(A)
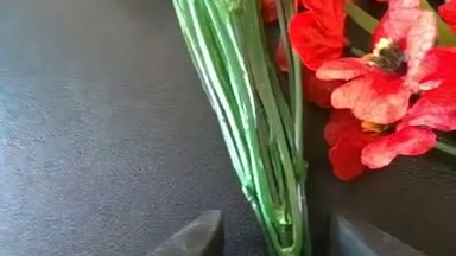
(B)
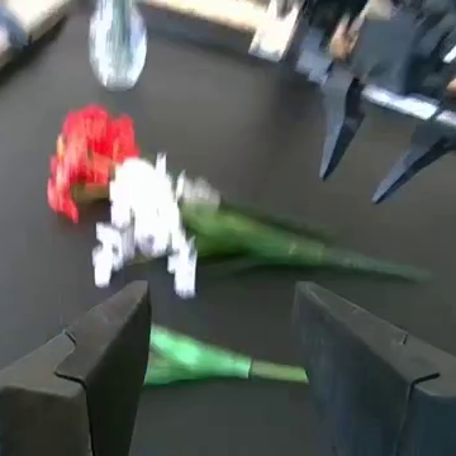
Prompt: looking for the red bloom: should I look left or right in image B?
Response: left

